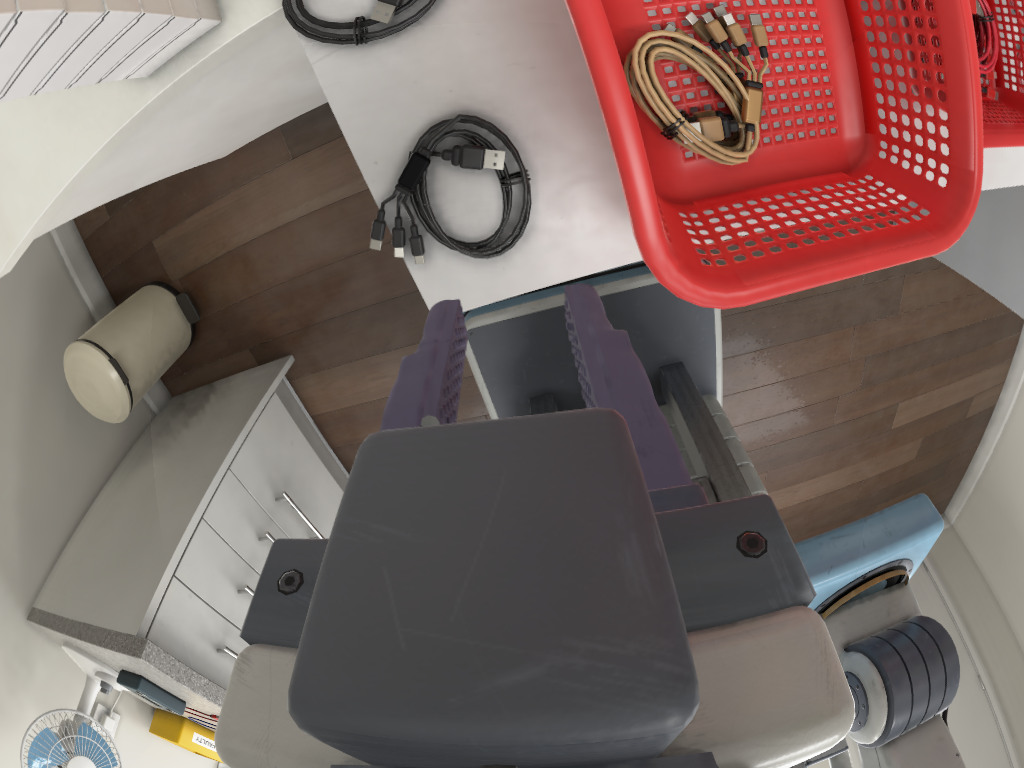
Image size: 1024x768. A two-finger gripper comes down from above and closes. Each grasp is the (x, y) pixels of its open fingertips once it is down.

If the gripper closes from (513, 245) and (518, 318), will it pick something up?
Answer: No

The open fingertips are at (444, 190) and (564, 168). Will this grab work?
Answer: No

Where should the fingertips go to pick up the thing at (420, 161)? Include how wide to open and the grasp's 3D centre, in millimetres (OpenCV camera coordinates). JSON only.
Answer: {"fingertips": [[387, 160], [451, 191]], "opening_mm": 47, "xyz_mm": [-60, -136, 275]}

